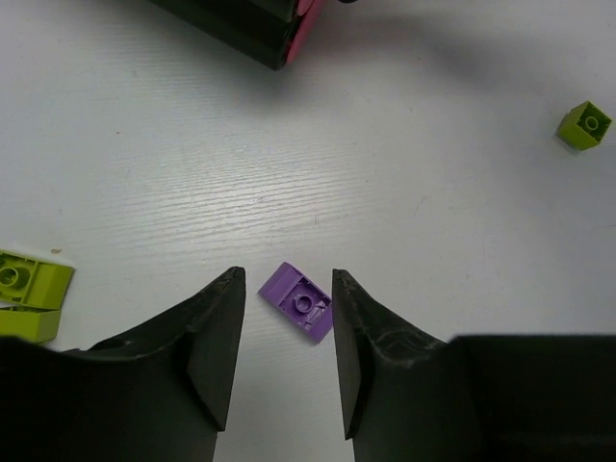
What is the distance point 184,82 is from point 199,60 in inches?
0.96

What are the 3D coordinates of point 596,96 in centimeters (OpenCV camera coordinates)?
(30.6, -14.3, 38.8)

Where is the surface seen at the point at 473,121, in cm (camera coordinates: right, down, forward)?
(16.4, -10.7, 35.7)

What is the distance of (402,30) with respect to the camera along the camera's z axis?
1.174 feet

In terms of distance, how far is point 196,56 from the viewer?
0.318 metres

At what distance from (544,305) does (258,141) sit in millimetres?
298

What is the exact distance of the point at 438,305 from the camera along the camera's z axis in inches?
12.81

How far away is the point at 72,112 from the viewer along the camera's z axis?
294mm

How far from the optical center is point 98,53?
0.996ft

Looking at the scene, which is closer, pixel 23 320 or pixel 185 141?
pixel 23 320

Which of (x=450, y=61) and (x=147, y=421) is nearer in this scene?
(x=147, y=421)

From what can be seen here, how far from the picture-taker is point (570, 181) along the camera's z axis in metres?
0.368

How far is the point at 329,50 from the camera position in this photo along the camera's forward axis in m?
0.341

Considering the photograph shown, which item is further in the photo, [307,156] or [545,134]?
[545,134]

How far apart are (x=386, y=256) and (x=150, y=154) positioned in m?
0.211

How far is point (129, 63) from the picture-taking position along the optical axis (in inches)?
12.08

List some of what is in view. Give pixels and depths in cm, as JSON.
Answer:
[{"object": "purple brick", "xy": [301, 303], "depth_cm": 28.9}]

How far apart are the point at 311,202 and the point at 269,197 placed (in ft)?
0.117
